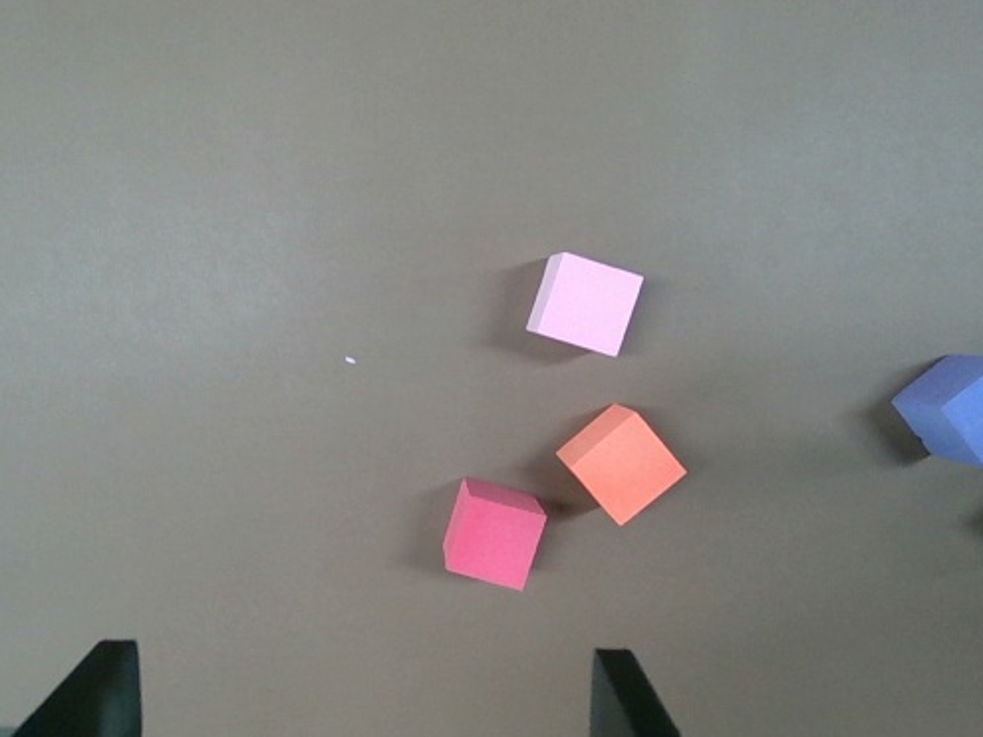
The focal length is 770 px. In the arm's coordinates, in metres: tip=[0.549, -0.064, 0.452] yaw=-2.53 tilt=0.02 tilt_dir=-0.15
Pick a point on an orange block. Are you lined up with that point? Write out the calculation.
Orange block: pixel (618, 455)
Going straight down, the gripper lands at: (412, 432)
Offset right in the image ~ 0.151 m
Offset up in the image ~ -0.013 m
Image right, in the arm's axes = (cos(yaw), sin(yaw)) = (cos(-2.53), sin(-2.53)) = (-0.819, -0.574)
Image up, in the arm's axes = (-sin(yaw), cos(yaw)) = (0.574, -0.819)
Move = offset right * image right + offset up * image up = 0.151 * (-0.819, -0.574) + (-0.013) * (0.574, -0.819) = (-0.131, -0.076) m
New position = tip + move = (0.549, -0.064) + (-0.131, -0.076) = (0.418, -0.140) m
Length of the move = sqrt((-0.131)**2 + (-0.076)**2) = 0.151 m
Lined up (within 0.02 m)? 0.151 >= 0.02, so no
